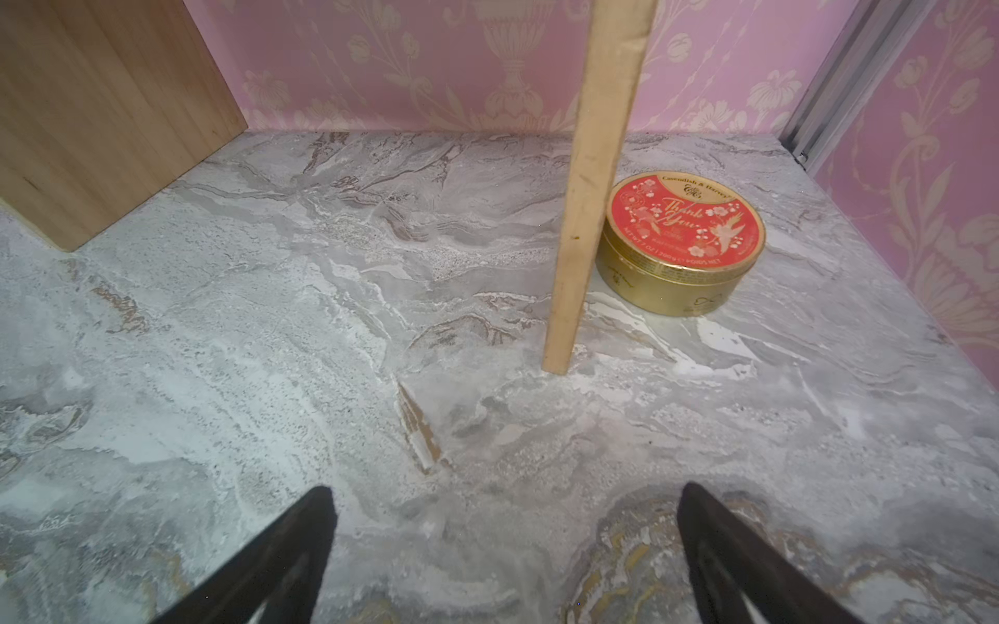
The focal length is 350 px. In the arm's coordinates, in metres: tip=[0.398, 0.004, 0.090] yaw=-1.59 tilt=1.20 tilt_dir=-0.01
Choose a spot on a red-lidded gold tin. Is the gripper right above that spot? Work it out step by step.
Red-lidded gold tin: at (684, 235)
Spot straight below the gripper: (503, 557)
Error right in the picture ≈ 0.111 m
Error up in the picture ≈ 0.150 m
Picture right, in the arm's axes = (cos(yaw), sin(yaw)) = (cos(-1.59), sin(-1.59)) = (-0.019, -1.000)
Picture up, in the arm's axes = (-sin(yaw), cos(yaw)) = (1.000, -0.019)
Move = error right * picture right + error up * picture up = 0.111 * (-0.019, -1.000) + 0.150 * (1.000, -0.019) = (0.148, -0.114) m
New position = tip + move = (0.398, 0.004) + (0.148, -0.114) = (0.546, -0.110) m
Length of the move = sqrt(0.148^2 + (-0.114)^2) = 0.187 m
Lined up (within 0.02 m)? 0.187 >= 0.02, so no
